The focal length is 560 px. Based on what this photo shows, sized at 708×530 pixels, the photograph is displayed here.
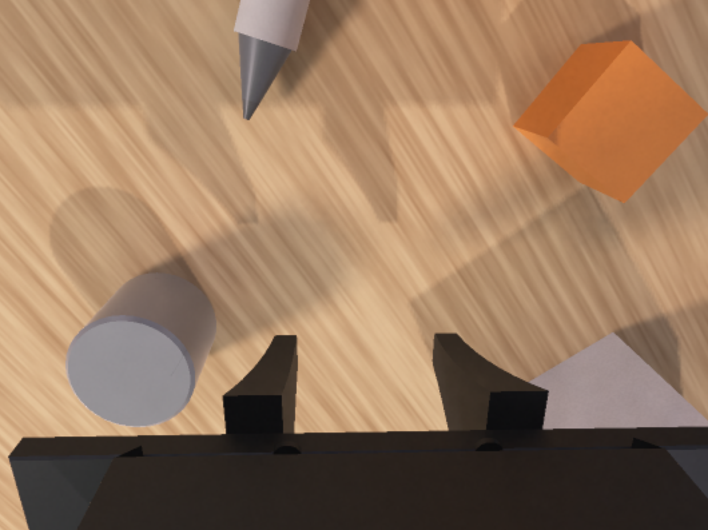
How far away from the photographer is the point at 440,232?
0.579 feet

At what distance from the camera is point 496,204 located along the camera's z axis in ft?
0.572

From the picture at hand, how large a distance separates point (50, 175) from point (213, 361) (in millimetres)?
77

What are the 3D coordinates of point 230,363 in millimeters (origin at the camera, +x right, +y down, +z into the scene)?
(-42, 34, 189)

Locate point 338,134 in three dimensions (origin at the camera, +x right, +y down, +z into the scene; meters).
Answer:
(-0.005, -0.038, 0.165)

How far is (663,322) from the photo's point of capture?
0.626 feet

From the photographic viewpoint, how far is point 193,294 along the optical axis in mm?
172

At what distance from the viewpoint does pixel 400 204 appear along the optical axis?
17.3cm

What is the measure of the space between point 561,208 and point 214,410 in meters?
0.133

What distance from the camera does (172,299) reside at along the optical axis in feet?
0.530

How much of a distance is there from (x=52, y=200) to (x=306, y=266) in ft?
0.260

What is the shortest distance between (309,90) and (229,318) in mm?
76

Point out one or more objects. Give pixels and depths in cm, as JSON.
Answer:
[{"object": "cylinder", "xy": [143, 351], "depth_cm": 14.8}, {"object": "block", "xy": [611, 118], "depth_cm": 14.0}]

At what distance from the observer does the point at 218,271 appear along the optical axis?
0.582ft

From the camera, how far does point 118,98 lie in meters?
0.159
